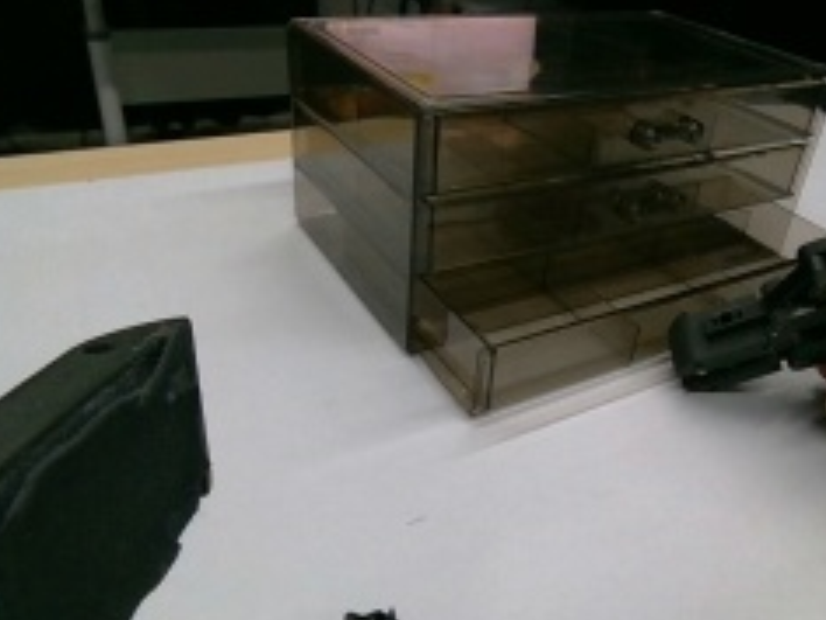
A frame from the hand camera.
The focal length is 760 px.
The span of the box from edge to edge is 25.9 cm.
Seen from the camera, the translucent drawer handle at x=652, y=131 lies at a depth of 32.5 cm.
